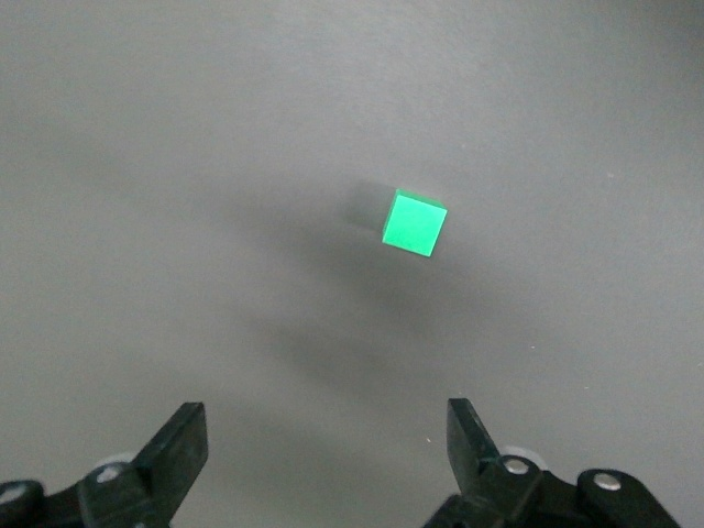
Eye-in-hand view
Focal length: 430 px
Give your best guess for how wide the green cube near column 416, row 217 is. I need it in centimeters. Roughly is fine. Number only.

4

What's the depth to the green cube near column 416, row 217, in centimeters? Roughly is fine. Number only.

29

